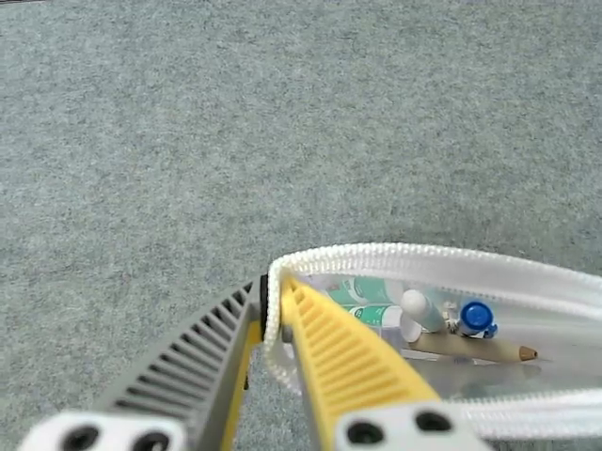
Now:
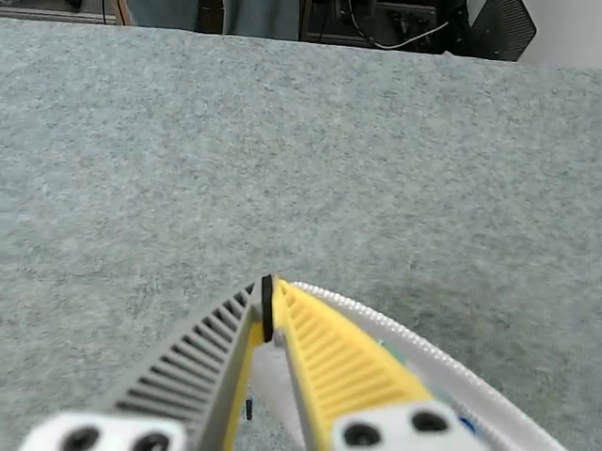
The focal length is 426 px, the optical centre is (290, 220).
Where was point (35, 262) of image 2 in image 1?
[3, 265]
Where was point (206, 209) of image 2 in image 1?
[173, 184]
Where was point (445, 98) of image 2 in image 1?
[410, 31]
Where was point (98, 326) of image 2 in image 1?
[79, 320]
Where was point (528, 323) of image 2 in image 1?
[515, 253]
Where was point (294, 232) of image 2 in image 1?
[267, 195]
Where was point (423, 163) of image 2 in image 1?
[393, 103]
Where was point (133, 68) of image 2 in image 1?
[73, 44]
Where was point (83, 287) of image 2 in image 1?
[57, 283]
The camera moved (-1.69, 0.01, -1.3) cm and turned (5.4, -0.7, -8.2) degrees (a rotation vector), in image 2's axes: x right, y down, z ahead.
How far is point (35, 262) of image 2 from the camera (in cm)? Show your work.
In image 1: (3, 265)
Lens distortion: small
With the camera's turn undone = (3, 265) rotated by (-5.4, 0.7, 8.2) degrees = (1, 264)
Disparity in x = 1 - 35 = -34 px
Pixels from centre = 1 - 290 = -289 px
Depth = (focal length * move right - pixels from centre * move ahead) / disparity = (426 * (-1.69) - (-289) * (-1.3)) / (-34) = (-719.94 - 375.7) / (-34) = -1095.64 / (-34) = 32.2 cm
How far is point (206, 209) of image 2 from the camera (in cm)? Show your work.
In image 1: (173, 184)
Lens distortion: small
With the camera's turn undone = (173, 184) rotated by (-5.4, 0.7, 8.2) degrees = (183, 208)
Disparity in x = 183 - 206 = -23 px
Pixels from centre = 183 - 290 = -107 px
Depth = (focal length * move right - pixels from centre * move ahead) / disparity = (426 * (-1.69) - (-107) * (-1.3)) / (-23) = (-719.94 - 139.1) / (-23) = -859.04 / (-23) = 37.3 cm
